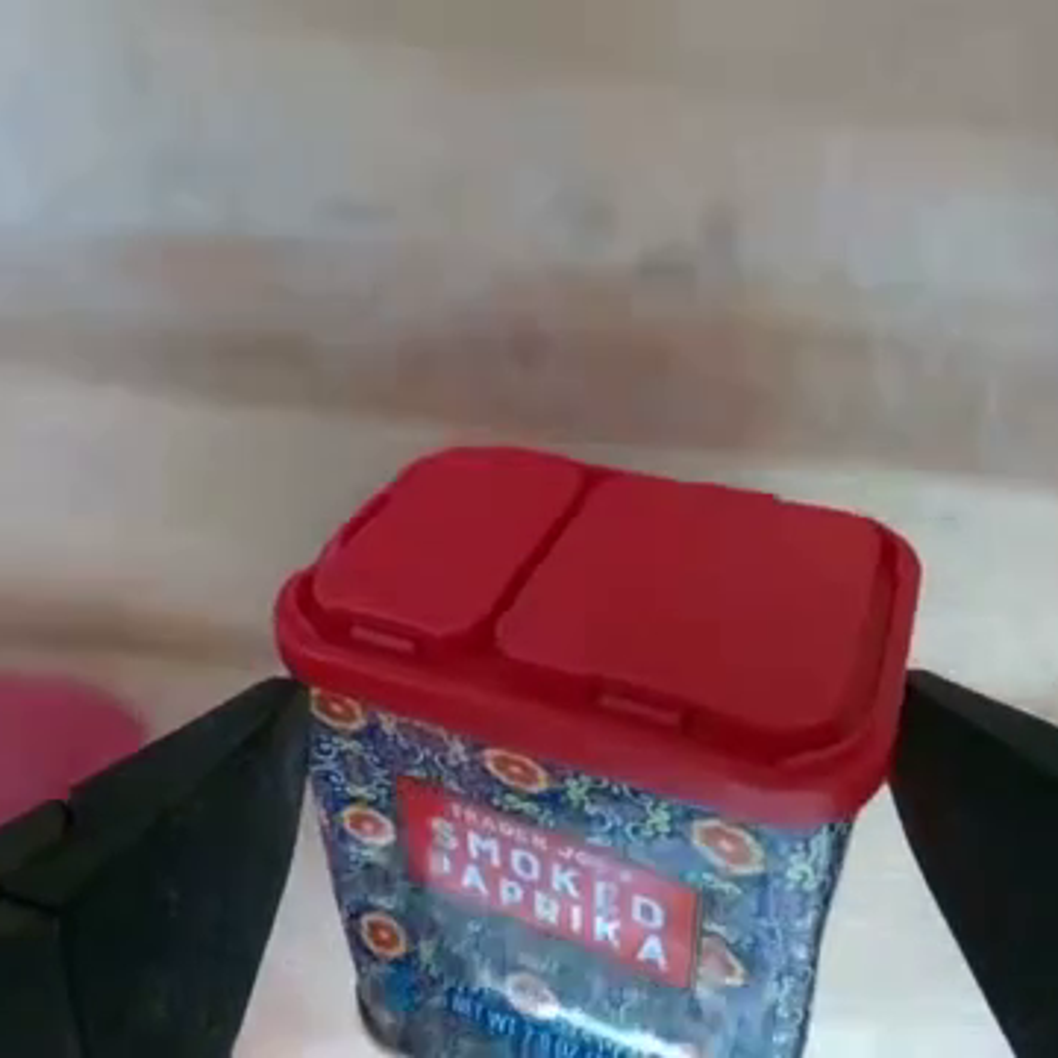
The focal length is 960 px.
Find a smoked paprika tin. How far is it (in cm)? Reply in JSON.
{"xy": [598, 645], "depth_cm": 9.5}
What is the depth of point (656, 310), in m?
0.121
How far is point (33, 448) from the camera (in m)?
0.129
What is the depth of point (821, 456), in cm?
13.3
